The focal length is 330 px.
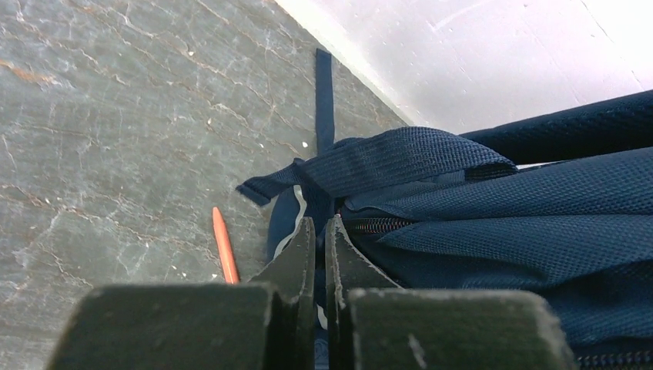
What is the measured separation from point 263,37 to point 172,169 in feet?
0.676

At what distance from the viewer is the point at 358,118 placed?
0.457 metres

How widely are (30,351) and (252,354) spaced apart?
11.87 inches

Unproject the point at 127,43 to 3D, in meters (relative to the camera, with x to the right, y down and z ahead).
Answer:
(-0.194, -0.140, 0.323)

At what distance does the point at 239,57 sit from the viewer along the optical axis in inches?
15.19

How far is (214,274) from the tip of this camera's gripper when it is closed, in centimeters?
20.0

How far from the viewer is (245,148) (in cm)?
35.8

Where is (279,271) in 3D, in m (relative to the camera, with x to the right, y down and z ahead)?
(-0.012, 0.022, 0.086)

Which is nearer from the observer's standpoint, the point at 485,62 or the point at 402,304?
the point at 402,304

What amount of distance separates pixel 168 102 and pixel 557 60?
432 millimetres

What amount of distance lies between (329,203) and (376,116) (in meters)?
0.320

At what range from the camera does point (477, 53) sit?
0.412 m

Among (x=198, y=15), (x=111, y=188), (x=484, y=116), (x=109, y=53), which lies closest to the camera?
(x=111, y=188)

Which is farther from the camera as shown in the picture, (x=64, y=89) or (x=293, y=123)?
(x=293, y=123)

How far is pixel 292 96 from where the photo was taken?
0.409 metres

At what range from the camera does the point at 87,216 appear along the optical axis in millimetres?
270

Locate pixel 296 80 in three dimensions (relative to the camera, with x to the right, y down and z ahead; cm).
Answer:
(-3.6, -13.3, 41.9)

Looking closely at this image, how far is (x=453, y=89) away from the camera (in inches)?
18.16

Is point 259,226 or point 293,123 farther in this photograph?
point 293,123

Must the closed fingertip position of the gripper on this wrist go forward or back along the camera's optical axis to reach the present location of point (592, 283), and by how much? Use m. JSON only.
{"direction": "back", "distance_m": 0.048}

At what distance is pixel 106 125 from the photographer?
0.295 metres

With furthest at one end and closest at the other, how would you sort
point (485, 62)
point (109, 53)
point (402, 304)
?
point (485, 62) → point (109, 53) → point (402, 304)

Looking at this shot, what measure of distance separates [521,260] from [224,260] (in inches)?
10.22

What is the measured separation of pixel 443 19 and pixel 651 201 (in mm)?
369

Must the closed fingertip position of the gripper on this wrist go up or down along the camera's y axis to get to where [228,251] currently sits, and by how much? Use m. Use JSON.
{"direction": "down", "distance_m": 0.045}

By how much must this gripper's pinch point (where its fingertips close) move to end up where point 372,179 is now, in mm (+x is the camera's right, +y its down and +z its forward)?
(24, -20, 8)

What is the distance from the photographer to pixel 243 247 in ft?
1.081
